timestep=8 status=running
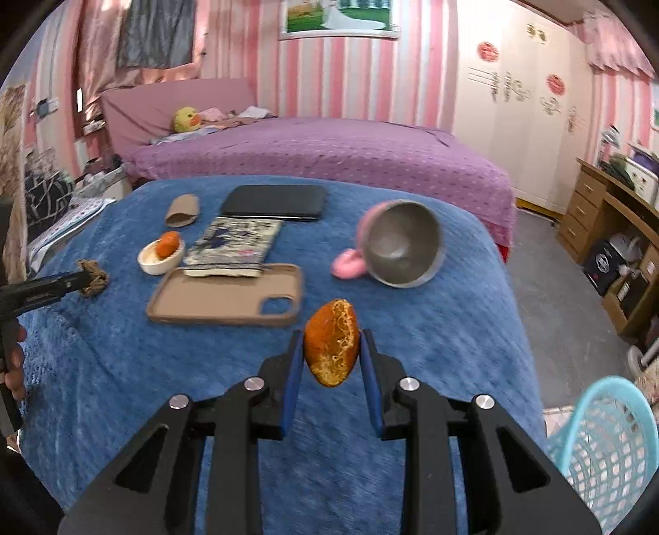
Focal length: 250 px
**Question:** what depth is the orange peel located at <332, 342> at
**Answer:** About 0.107 m from the camera.

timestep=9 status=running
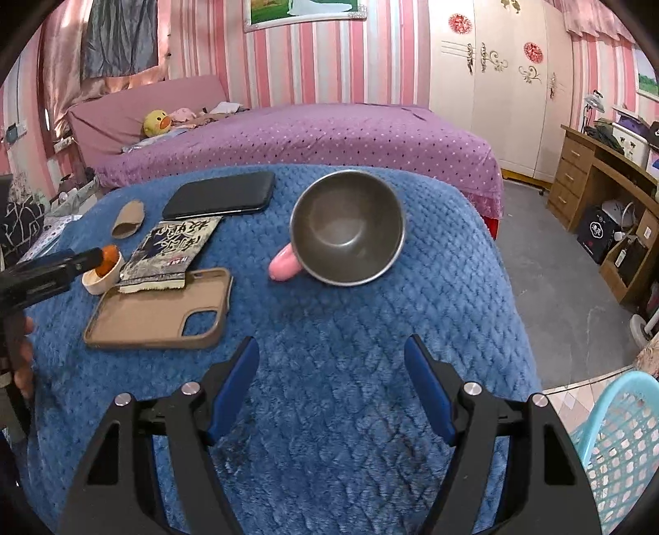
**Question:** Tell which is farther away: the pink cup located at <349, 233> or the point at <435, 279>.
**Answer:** Probably the pink cup located at <349, 233>.

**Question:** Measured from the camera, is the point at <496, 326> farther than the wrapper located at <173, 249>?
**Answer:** no

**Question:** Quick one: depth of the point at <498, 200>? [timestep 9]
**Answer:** 0.757 m from the camera.

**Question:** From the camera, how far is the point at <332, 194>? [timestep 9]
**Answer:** 0.181 m.

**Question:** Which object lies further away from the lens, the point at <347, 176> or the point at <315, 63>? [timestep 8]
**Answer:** The point at <315, 63> is further.

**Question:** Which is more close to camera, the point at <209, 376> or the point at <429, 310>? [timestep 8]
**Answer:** The point at <209, 376>, it seems.

